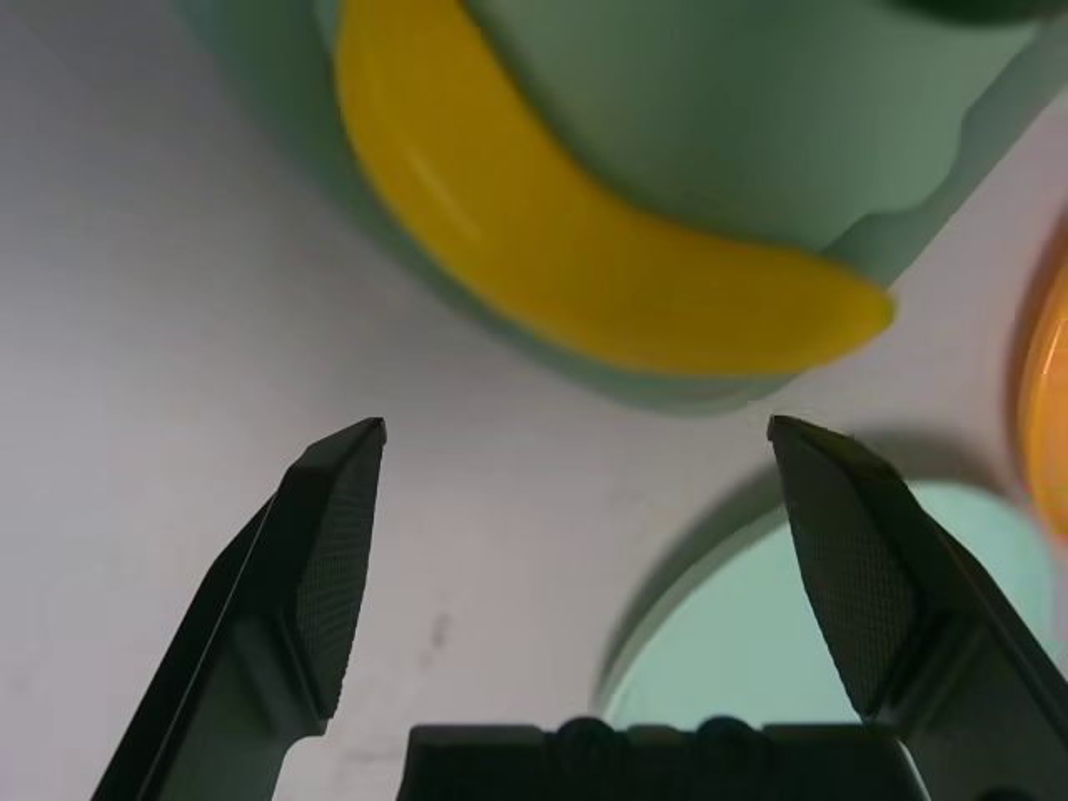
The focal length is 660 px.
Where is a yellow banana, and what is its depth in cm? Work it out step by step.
Location: (613, 282)
Edge pixels: (336, 59), (792, 371)
Span in pixels = sqrt((792 - 336)**2 + (371 - 59)**2) = 553 px
Physical span ~ 14.3 cm
Distance from the camera = focal length * physical span / span in pixels = 660 * 14.3 / 553 = 17.1 cm
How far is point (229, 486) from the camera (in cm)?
18.8
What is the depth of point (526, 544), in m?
0.22
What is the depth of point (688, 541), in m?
0.23
